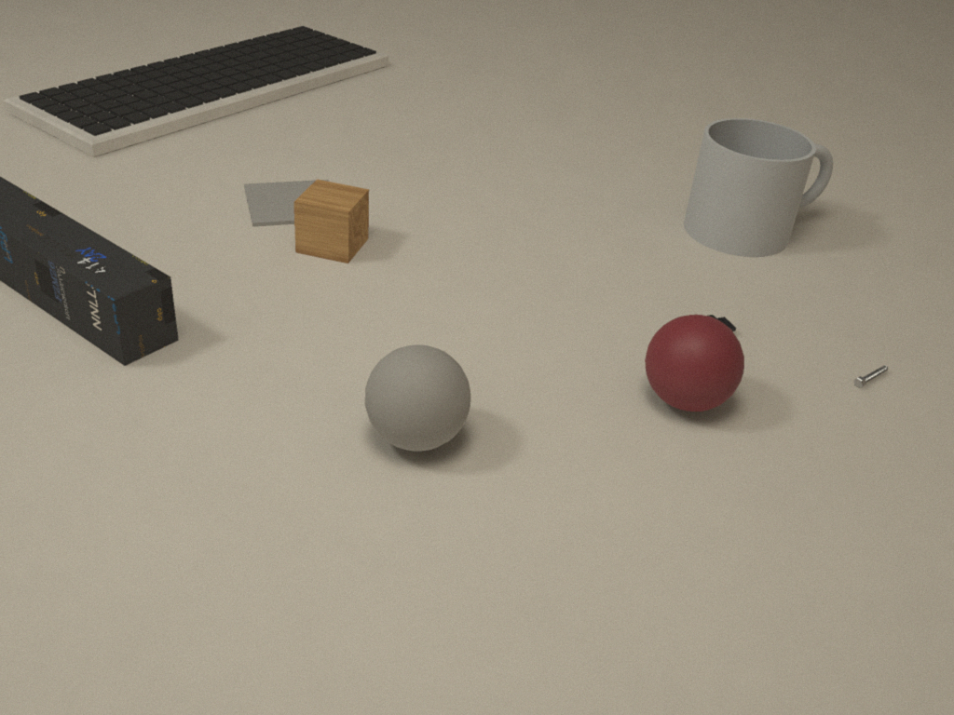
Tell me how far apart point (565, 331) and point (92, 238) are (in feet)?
0.99

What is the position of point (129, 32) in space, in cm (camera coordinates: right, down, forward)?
(-38.3, -36.0, 105.4)

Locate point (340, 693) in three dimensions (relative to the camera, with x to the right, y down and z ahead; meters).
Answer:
(-0.056, 0.138, 0.392)

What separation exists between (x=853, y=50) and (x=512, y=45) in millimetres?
447

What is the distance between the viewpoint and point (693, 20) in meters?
1.27

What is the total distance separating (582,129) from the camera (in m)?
0.92

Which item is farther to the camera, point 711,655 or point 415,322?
point 415,322

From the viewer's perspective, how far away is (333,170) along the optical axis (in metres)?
0.80

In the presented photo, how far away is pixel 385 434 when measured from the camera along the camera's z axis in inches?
19.55

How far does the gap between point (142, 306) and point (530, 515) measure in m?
0.26

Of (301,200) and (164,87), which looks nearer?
(301,200)

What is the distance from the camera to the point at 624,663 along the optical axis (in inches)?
16.33

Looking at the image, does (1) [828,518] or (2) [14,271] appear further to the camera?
(2) [14,271]

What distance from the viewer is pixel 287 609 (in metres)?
0.42

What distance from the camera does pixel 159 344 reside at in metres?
0.57

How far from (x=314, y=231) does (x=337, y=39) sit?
448mm

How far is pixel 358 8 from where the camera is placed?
119.5 cm
